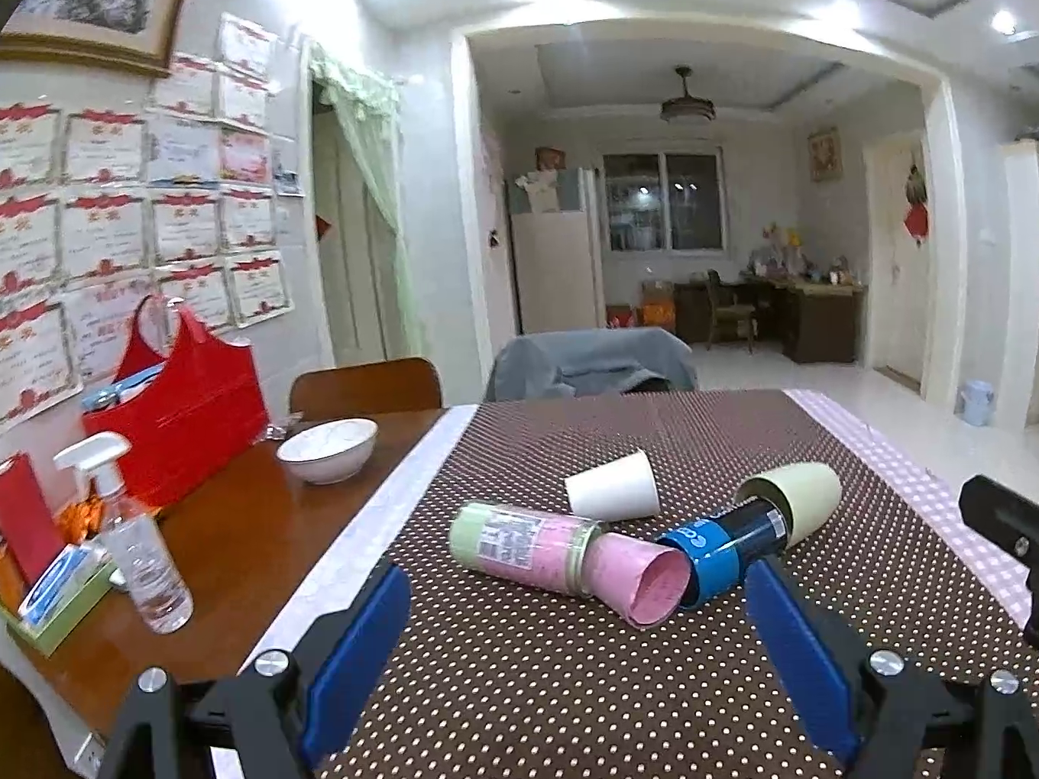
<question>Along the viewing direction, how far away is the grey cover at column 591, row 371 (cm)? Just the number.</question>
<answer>112</answer>
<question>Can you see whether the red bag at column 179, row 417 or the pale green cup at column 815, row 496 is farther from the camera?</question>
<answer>red bag</answer>
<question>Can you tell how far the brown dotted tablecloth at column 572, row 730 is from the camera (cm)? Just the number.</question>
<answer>26</answer>
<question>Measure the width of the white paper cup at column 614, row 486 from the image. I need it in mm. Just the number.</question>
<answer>60</answer>
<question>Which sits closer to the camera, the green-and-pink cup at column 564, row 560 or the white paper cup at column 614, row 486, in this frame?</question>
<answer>green-and-pink cup</answer>
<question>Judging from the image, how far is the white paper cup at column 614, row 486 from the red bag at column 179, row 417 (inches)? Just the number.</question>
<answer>30</answer>
